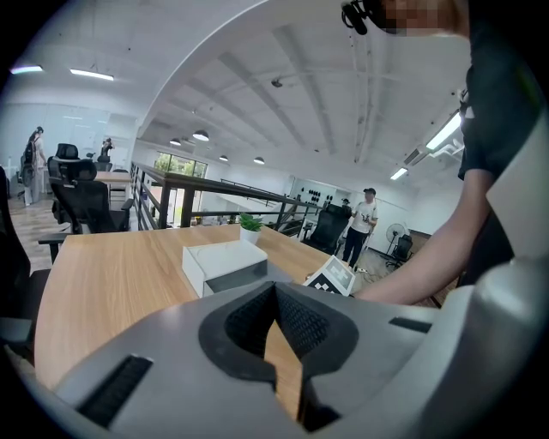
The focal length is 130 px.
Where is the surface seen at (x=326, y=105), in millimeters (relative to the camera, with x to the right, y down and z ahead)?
(1352, -2989, 2602)

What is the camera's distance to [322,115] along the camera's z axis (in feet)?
9.802

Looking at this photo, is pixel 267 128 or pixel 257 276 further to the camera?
pixel 267 128

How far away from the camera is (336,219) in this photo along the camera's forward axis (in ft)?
6.834

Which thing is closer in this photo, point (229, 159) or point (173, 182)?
point (173, 182)

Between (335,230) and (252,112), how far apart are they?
14.297 ft

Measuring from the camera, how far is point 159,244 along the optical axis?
1.334ft

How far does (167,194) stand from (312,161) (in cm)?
590.2

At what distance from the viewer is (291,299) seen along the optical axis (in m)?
0.082

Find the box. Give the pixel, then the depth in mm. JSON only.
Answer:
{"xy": [226, 261], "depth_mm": 358}

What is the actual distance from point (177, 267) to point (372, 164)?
6.418 meters

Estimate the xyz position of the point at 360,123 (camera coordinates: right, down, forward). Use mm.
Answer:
(2205, -2469, 2504)

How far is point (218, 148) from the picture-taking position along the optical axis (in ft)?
19.578

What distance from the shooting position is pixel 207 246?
0.396m

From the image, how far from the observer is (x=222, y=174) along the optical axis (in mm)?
6193

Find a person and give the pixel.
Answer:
(364, 225)

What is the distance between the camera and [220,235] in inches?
26.32

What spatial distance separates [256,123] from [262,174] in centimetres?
240.0
